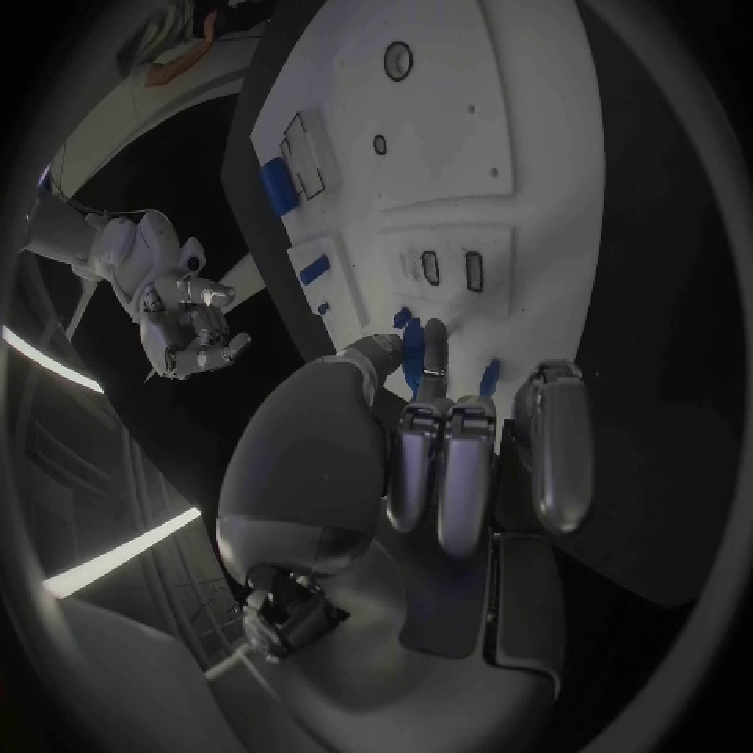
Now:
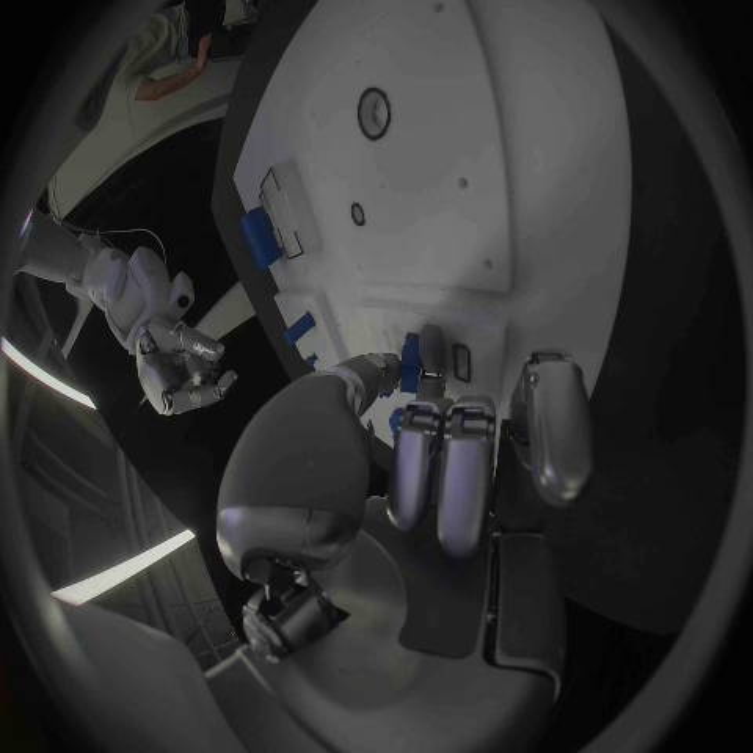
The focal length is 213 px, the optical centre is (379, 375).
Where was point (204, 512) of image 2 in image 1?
[210, 486]
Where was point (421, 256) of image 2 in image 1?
[437, 174]
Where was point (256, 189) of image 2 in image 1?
[278, 138]
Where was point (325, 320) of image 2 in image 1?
[340, 261]
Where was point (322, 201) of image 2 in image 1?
[344, 142]
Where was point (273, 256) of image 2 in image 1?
[289, 205]
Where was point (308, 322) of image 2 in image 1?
[322, 264]
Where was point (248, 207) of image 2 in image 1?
[264, 161]
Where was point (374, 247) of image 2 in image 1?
[394, 173]
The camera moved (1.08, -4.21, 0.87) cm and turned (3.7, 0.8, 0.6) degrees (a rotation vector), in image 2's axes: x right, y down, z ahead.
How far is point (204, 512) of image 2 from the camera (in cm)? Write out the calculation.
Match in image 1: (210, 486)
Lens distortion: too large to triangulate
Depth ≈ 94.9 cm
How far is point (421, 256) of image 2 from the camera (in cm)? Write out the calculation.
Match in image 1: (437, 174)
Lens distortion: too large to triangulate
Depth ≈ 10.6 cm
